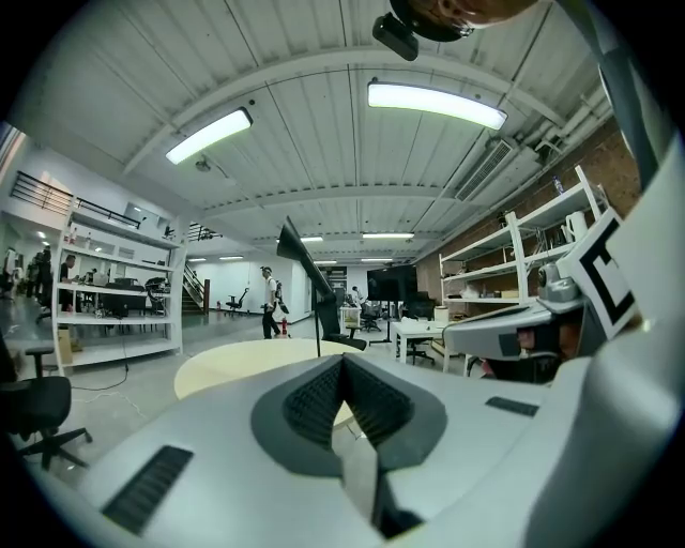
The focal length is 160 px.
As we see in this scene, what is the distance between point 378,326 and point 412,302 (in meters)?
2.701

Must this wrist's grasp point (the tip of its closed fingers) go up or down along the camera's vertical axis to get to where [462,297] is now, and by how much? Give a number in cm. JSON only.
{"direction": "down", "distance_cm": 39.2}

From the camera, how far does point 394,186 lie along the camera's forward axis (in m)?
2.566

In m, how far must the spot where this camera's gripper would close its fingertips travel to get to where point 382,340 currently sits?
3.966

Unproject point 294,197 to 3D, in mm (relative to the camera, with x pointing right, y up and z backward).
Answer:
(-864, 1393, -2703)

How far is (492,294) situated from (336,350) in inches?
117.52

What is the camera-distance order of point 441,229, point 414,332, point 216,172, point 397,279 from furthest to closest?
point 441,229 > point 397,279 > point 216,172 > point 414,332

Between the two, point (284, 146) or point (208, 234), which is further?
point (208, 234)

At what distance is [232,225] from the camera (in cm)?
384.1

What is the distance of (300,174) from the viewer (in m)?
2.318

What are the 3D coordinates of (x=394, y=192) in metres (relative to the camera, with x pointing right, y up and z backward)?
(0.883, 1.427, -2.560)

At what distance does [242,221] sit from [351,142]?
10.856 ft

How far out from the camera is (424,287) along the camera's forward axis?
5.618 meters

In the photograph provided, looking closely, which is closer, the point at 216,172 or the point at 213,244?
the point at 216,172

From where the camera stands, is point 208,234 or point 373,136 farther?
point 208,234

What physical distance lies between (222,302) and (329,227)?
4688mm

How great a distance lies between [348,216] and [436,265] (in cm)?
333.0

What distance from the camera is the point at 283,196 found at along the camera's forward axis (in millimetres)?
2725

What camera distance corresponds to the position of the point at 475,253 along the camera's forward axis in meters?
2.710

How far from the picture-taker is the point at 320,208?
131.88 inches

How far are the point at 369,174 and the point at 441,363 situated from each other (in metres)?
3.401

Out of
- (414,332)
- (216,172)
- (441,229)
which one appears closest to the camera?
(414,332)

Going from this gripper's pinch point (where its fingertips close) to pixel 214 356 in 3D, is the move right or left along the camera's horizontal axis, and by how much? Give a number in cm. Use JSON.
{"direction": "left", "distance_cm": 75.5}

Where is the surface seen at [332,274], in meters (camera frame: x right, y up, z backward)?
(-0.380, 0.012, -5.760)

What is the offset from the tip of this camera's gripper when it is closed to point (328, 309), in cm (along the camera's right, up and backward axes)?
(-22.8, -46.2, -224.8)

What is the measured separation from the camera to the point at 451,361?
239.8 cm

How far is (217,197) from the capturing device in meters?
2.605
